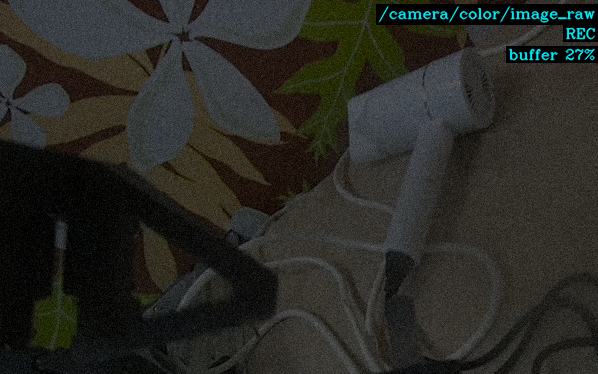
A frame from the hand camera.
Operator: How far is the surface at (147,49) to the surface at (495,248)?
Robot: ~0.41 meters
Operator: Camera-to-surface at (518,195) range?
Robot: ~0.37 meters
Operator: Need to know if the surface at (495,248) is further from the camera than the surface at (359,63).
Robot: no
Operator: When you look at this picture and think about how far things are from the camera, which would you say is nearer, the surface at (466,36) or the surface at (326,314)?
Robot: the surface at (326,314)
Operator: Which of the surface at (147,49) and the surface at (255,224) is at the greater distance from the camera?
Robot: the surface at (255,224)
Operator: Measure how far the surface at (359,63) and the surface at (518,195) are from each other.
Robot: ~0.30 meters
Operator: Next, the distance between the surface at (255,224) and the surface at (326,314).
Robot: ~0.26 meters
